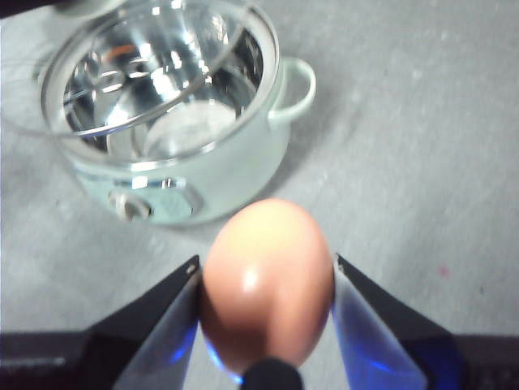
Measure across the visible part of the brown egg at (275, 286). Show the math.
True span ≈ 3.9 cm
Opposite edges: (203, 286), (332, 286)
Span in the image = 332 - 203 = 129 px
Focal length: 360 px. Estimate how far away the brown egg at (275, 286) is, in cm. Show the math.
Distance = focal length · true span / span in the image = 360 · 3.9 / 129 = 10.9 cm
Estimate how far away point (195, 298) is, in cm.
11.3
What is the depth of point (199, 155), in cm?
30.9
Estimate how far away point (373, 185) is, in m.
0.426
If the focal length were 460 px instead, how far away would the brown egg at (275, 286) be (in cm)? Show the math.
Distance = focal length · true span / span in the image = 460 · 3.9 / 129 = 13.9 cm
